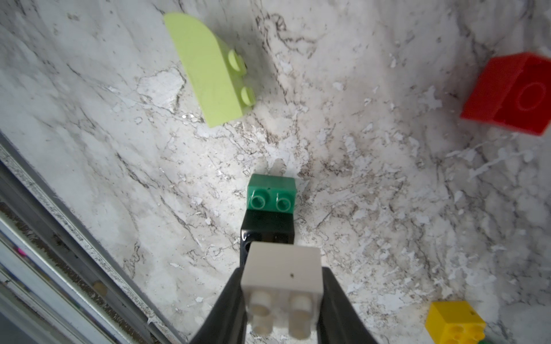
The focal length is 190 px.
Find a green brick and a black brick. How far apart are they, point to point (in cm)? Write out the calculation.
Green brick: at (271, 193), depth ≈ 12.2 cm
Black brick: at (268, 234), depth ≈ 11.3 cm
Offset in the image plane ≈ 2.1 cm
Depth offset = 12.2 - 11.3 = 0.9 cm
Straight-line distance = sqrt(offset in the image plane^2 + depth offset^2) = sqrt(2.1^2 + 0.9^2) = 2.3 cm
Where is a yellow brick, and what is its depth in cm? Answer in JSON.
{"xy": [453, 324], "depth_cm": 16.1}
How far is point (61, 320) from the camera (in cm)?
19.8
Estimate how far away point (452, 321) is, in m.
0.16
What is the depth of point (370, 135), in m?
0.13
